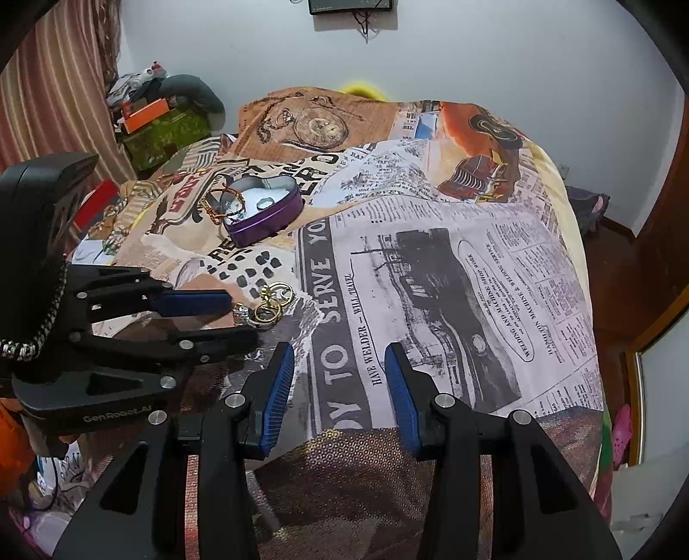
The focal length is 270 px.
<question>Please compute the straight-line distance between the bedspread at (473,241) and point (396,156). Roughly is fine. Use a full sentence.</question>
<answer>The distance separating the bedspread at (473,241) and point (396,156) is roughly 204 mm.</answer>
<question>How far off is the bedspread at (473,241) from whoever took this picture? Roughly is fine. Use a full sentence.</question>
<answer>In this image, the depth of the bedspread at (473,241) is roughly 237 mm.</answer>
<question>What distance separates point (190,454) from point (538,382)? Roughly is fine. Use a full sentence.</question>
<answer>The actual distance between point (190,454) and point (538,382) is close to 205 mm.</answer>
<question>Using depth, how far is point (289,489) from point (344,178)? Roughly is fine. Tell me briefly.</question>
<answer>The distance of point (289,489) from point (344,178) is about 340 mm.</answer>
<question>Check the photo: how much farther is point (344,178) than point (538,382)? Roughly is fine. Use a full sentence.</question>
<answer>The distance from the camera to point (344,178) minus the distance to point (538,382) comes out to 197 mm.</answer>
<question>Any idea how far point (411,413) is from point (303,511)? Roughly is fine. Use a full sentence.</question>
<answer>Measured point to point, point (411,413) and point (303,511) are 66 mm apart.</answer>
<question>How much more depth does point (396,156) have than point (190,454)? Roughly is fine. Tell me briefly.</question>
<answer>Depth-wise, point (396,156) exceeds point (190,454) by 305 mm.</answer>
